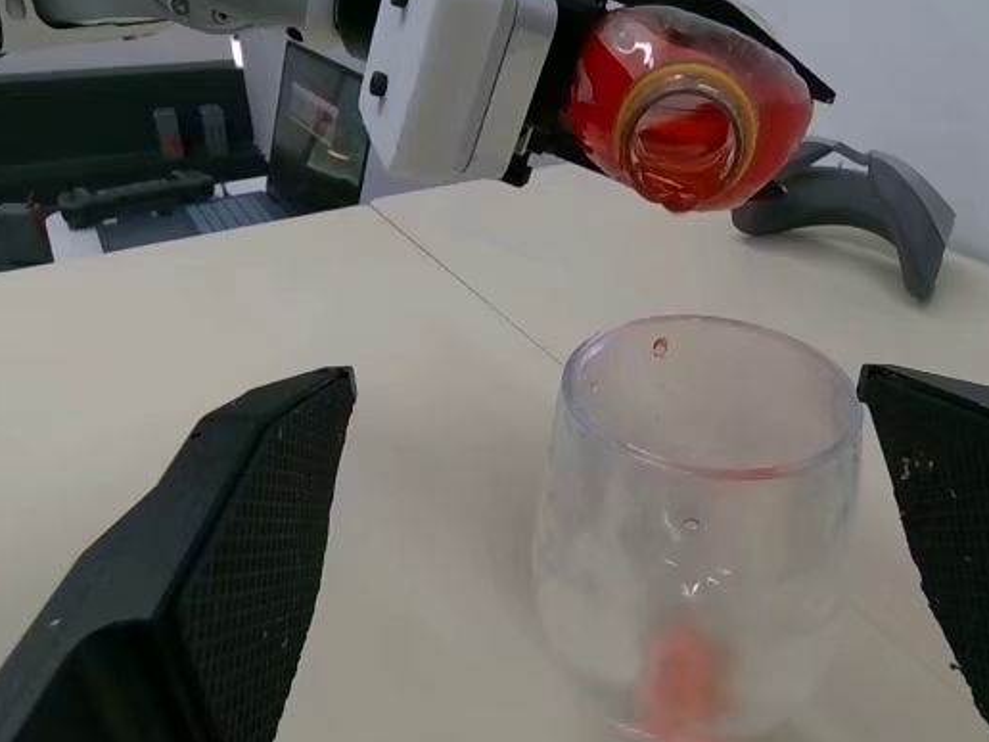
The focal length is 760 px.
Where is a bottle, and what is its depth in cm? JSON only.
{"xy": [650, 73], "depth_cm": 16.8}
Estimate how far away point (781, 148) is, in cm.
18.1
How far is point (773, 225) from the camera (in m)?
0.640
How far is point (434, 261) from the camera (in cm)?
59.7
